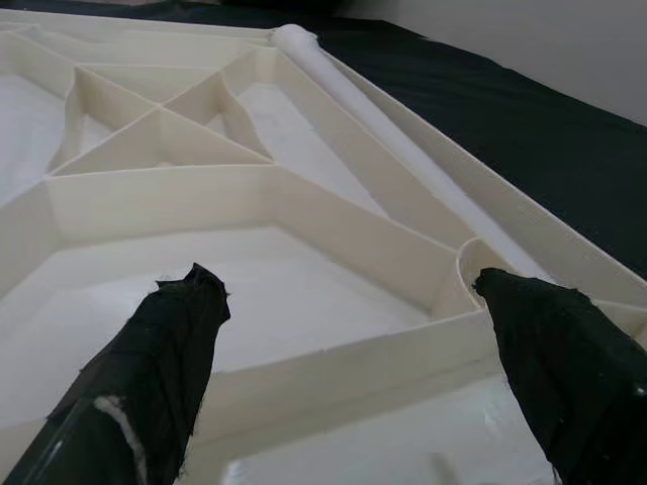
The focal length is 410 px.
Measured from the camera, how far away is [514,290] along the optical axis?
0.286 ft

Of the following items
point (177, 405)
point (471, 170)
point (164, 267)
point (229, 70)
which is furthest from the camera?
point (229, 70)

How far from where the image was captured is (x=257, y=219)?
214 millimetres

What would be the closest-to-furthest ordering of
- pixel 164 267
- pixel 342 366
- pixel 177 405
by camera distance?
pixel 177 405, pixel 342 366, pixel 164 267

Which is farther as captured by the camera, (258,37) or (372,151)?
(258,37)

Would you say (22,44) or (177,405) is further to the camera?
(22,44)

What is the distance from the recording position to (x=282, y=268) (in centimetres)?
19.2

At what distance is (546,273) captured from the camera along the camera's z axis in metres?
0.190

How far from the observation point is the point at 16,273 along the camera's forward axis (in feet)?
0.523

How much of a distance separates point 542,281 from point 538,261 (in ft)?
0.452

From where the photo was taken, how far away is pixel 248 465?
0.117 meters

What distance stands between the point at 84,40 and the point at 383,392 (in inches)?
15.91

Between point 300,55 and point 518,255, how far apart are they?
12.53 inches

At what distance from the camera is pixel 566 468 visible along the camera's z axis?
69 mm

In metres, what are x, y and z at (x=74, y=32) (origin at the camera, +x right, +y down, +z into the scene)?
(-0.230, -0.191, 0.369)

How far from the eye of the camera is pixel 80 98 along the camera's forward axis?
28.1 cm

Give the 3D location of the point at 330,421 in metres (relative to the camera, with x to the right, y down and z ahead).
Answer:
(0.001, 0.059, 0.133)

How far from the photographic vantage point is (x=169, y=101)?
0.263m

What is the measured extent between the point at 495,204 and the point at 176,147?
0.624 feet

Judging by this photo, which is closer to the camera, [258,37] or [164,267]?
[164,267]

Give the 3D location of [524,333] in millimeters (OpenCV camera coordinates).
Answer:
(39, 18, 81)

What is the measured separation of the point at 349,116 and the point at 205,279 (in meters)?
0.227

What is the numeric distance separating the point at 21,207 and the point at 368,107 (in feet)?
0.794
